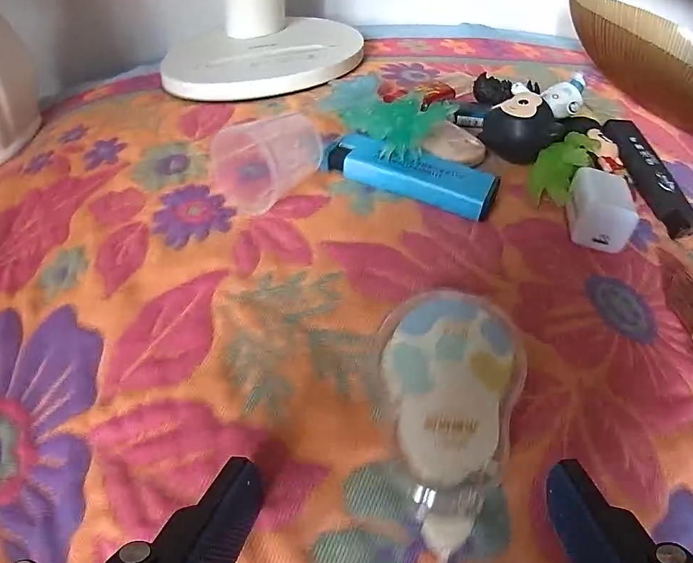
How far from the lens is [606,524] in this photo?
69 millimetres

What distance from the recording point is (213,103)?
26.7 cm

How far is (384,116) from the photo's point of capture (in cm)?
20.1

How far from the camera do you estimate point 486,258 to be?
17.2 cm

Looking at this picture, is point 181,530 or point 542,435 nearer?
point 181,530

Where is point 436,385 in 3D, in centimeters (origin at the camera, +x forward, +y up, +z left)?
(11.6, -2.8, -2.4)

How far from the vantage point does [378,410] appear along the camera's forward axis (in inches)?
5.06

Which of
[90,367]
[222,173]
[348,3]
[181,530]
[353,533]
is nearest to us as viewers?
[181,530]

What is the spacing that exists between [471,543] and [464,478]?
0.81 inches

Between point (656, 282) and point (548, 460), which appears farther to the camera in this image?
point (656, 282)

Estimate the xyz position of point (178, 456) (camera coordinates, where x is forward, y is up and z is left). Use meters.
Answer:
(0.118, -0.050, 0.052)

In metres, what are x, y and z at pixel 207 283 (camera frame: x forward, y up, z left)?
(0.163, 0.000, 0.053)

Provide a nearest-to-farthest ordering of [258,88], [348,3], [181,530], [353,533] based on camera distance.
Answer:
[181,530] → [353,533] → [258,88] → [348,3]

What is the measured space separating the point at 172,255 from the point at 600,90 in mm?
362

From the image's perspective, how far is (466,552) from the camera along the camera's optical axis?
0.324 feet

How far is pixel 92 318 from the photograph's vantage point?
0.152 m

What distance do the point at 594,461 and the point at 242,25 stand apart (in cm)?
36.9

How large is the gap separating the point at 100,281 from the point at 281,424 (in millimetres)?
102

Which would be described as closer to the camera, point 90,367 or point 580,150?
point 90,367

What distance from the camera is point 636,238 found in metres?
0.186

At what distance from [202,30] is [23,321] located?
1.127 feet

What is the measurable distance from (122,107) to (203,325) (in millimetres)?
219

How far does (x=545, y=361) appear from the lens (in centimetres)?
13.9
